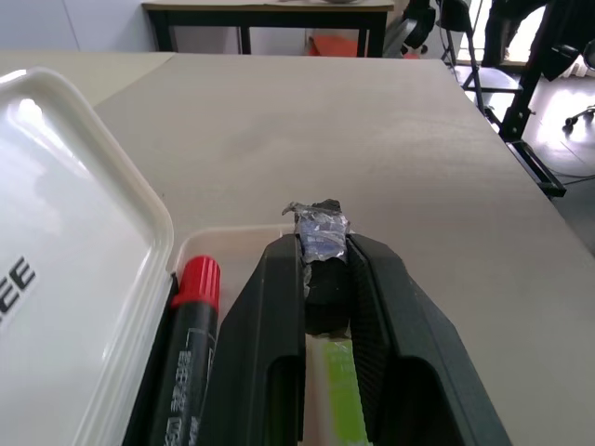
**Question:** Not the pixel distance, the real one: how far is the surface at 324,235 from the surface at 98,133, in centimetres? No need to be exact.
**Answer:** 10 centimeters

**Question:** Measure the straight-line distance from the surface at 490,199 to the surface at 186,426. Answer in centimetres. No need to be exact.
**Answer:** 22 centimeters

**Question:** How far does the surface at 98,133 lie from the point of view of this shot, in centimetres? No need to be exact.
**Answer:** 14 centimeters

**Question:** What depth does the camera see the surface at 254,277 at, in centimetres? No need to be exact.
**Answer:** 7 centimeters

